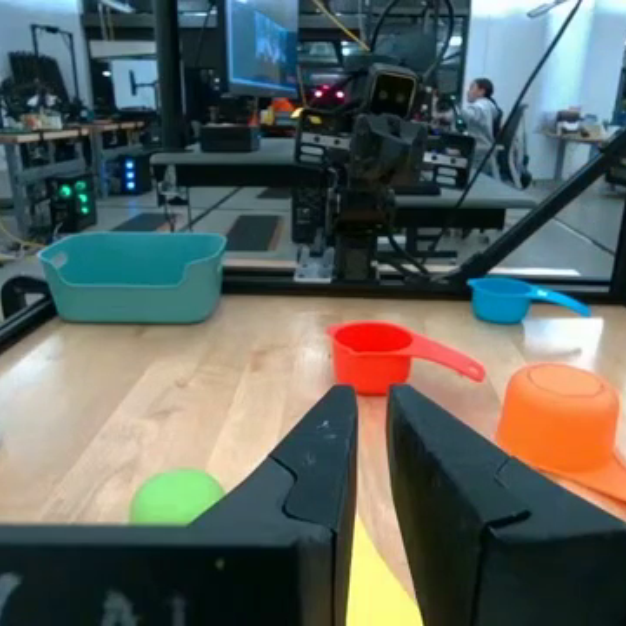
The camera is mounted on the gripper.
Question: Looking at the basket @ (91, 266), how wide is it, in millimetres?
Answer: It's about 196 millimetres across.

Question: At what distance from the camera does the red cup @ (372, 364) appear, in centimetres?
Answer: Approximately 48.7 centimetres.

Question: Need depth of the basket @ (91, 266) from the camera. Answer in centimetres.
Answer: The depth is 73.3 centimetres.

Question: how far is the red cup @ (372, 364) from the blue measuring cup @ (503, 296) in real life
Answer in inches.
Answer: It comes to 9.9 inches.

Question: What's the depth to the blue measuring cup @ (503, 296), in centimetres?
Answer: It's 66.0 centimetres away.

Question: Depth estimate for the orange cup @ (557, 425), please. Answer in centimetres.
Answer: Approximately 37.1 centimetres.

